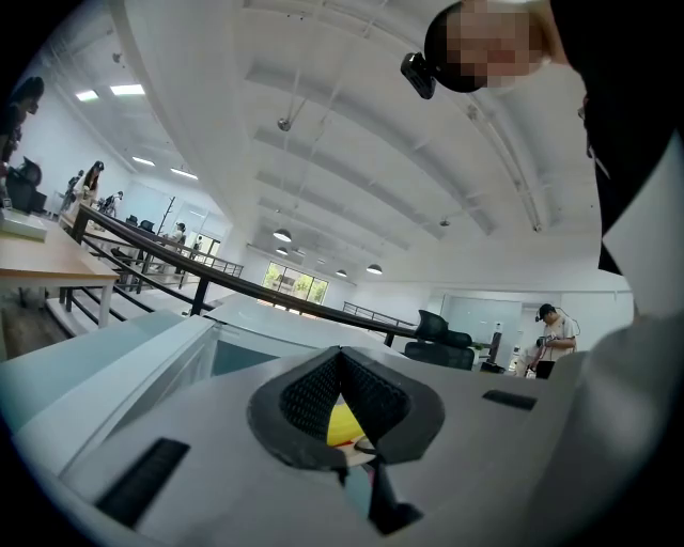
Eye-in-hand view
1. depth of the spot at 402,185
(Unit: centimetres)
318.6 cm.
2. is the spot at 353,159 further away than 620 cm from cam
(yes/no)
No.
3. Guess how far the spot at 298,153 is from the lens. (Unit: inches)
115.8 in.
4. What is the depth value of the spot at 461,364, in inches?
48.1 in.
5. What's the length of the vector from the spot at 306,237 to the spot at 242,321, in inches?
239.6 in.
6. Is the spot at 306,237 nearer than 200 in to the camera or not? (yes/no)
No.
